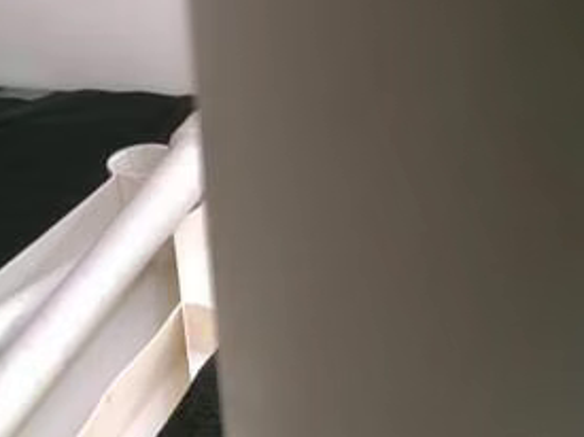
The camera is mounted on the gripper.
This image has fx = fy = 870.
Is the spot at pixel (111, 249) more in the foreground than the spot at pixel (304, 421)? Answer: no
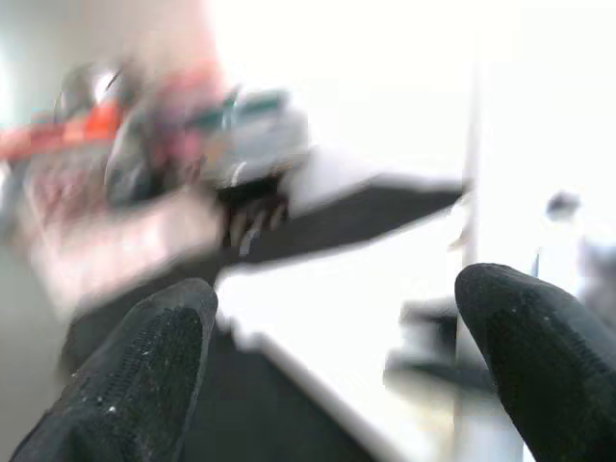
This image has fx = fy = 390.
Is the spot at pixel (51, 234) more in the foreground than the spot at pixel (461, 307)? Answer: no
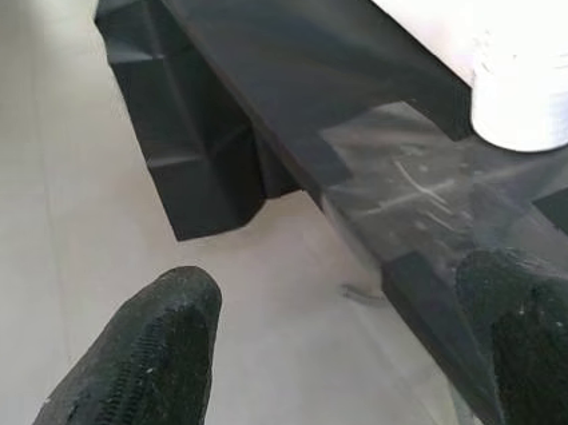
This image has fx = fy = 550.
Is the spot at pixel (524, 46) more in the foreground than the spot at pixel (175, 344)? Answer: no
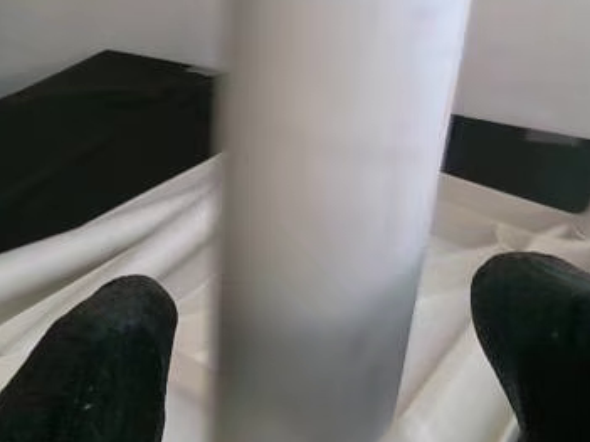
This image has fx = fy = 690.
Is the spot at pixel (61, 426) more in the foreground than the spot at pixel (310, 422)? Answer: yes
